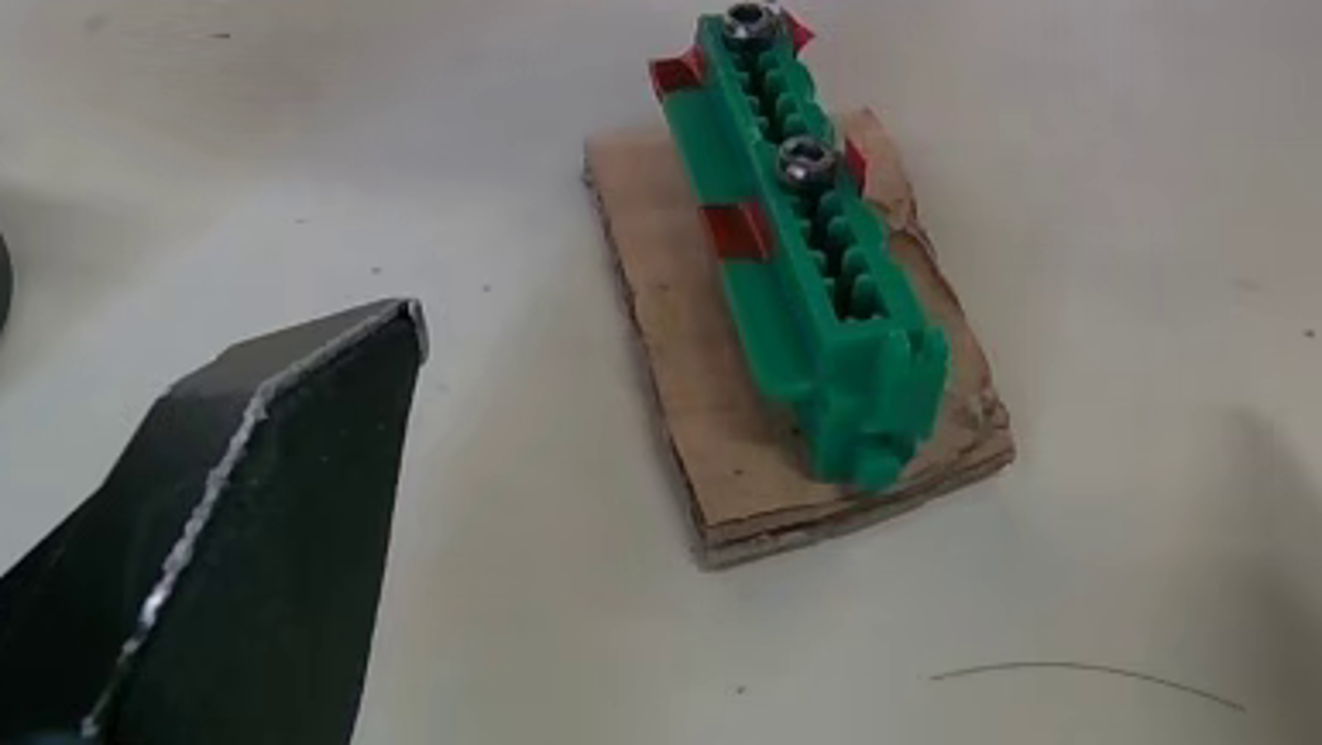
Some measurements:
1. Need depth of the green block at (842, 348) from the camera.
10.0 cm.
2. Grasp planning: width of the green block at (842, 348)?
1.3 cm.
